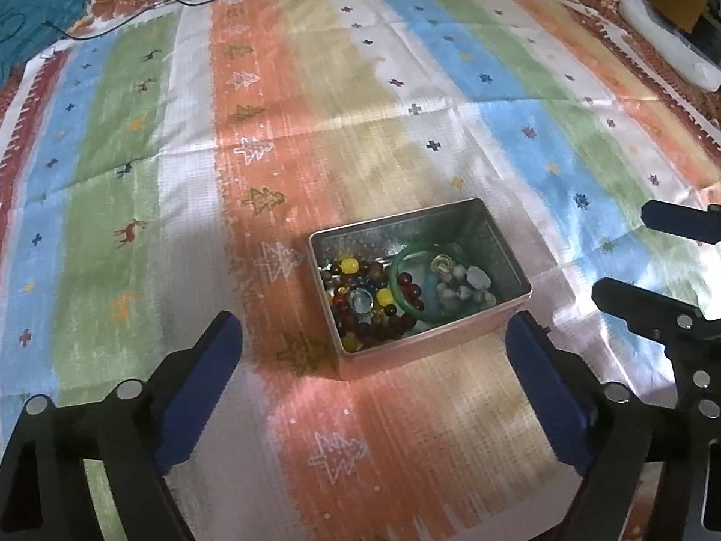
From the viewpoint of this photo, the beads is 288 mm away.
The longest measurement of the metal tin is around 149 mm.
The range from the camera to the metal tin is 275 mm.
